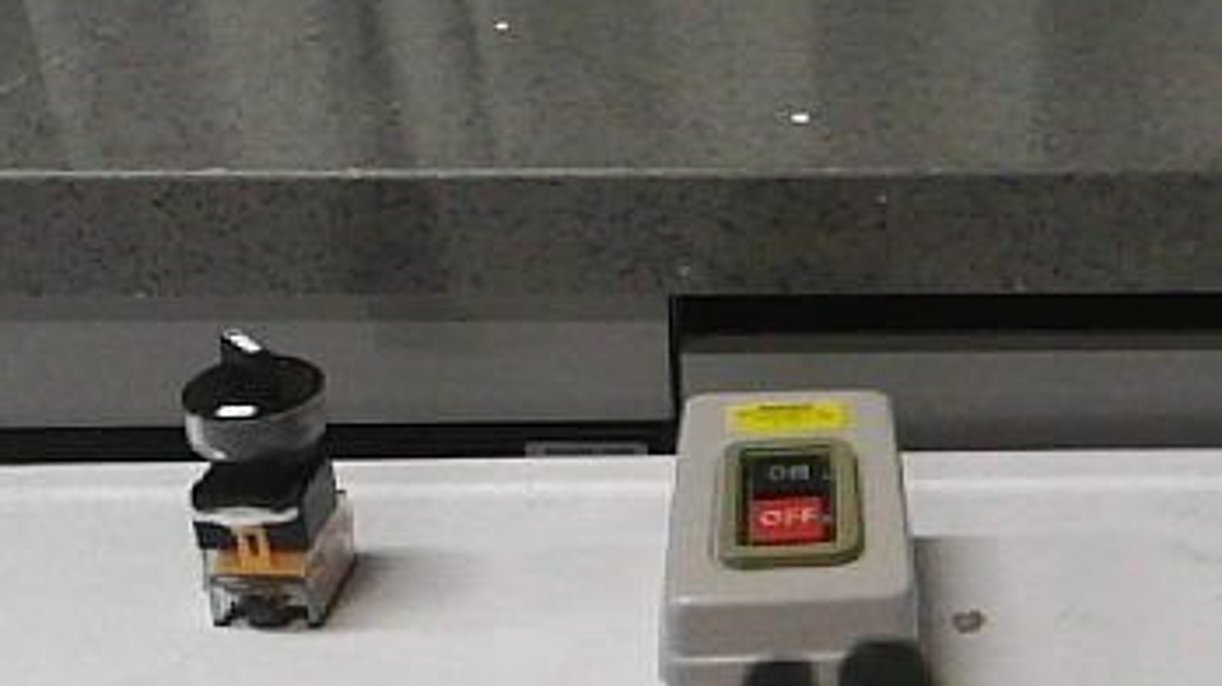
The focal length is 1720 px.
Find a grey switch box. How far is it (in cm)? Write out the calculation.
Pixel: (786, 530)
Opposite edges: (667, 582), (912, 582)
Span in the image = 912 − 667 = 245 px
Actual span ≈ 5.6 cm
Depth = focal length × actual span ÷ span in the image = 1720 × 5.6 ÷ 245 = 39.3 cm
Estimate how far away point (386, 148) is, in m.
0.534
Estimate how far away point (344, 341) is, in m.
0.539
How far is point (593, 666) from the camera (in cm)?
44.8
